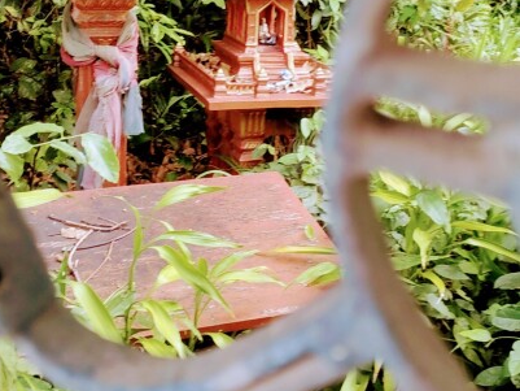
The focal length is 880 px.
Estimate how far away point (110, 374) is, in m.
1.020
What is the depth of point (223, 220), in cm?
228.1
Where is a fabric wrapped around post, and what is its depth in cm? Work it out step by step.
Location: (106, 86)
Endpoints: (69, 5), (101, 185)
Size in the image = sqrt((101 - 69)^2 + (185 - 5)^2) = 183 px
Physical size ≈ 62.2 cm
Distance = focal length * physical size / size in the image = 880 * 62.2 / 183 = 299.1 cm
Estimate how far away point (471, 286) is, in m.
2.144
